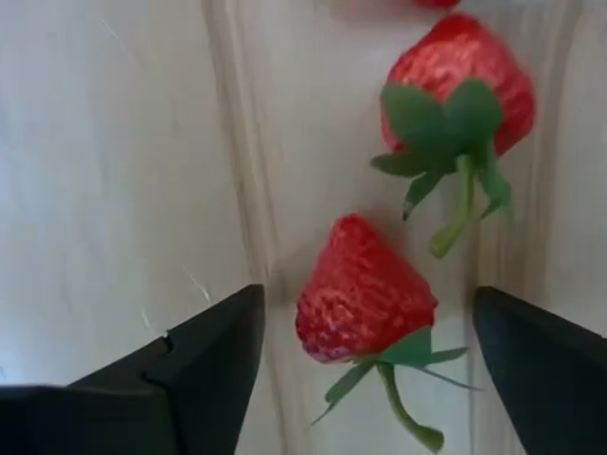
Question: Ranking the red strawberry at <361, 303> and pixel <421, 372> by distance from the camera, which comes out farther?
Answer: pixel <421, 372>

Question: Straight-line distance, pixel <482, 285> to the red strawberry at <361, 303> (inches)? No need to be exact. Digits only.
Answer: 2

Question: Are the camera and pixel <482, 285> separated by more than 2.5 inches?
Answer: Yes.

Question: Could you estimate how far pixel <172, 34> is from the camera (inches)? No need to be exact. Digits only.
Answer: 4

